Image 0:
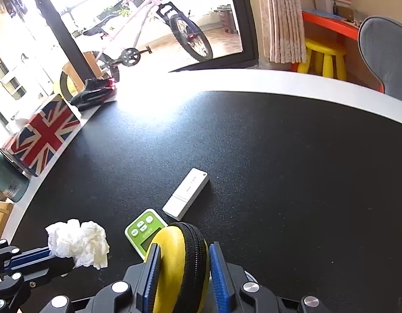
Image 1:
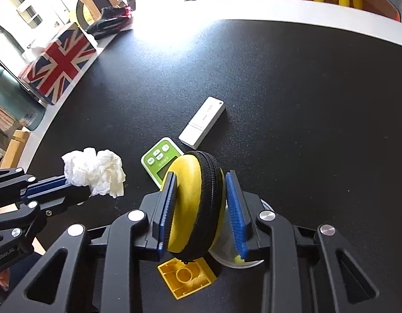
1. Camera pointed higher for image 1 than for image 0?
no
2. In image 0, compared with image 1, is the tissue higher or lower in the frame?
lower
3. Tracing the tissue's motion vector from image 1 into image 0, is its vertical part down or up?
down
